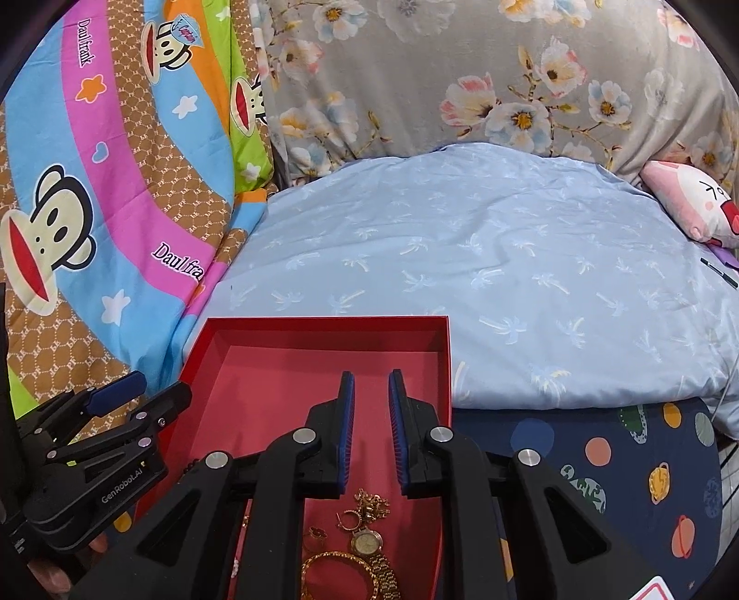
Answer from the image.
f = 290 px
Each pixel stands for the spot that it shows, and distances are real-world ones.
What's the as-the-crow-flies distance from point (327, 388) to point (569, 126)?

approx. 96.8cm

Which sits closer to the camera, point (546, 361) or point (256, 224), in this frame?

point (546, 361)

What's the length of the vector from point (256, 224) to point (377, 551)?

approx. 62.0cm

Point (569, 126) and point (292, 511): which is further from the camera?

point (569, 126)

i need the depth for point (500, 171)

approx. 66.5cm

